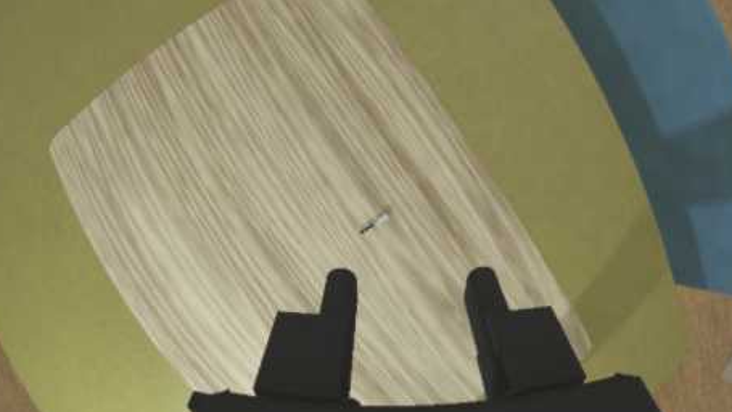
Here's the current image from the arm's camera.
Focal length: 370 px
Question for the scene: gripper goes 5 cm ahead in its facing direction — is the point at [81, 325] still beyond it? -> yes
How far am I from the point at [269, 90], measured at the fingertips? In centimeters, please. -> 30.1 cm in a straight line.
I'm teleoperating. How do I nudge the gripper in its own frame to get to the point at [361, 346]? In centimeters, please. -> 3.6 cm left, 22.7 cm down and 16.7 cm forward, gripper frame.
Side of the point at [81, 325] with respect to the end effector: left or right? -> I'd say left.
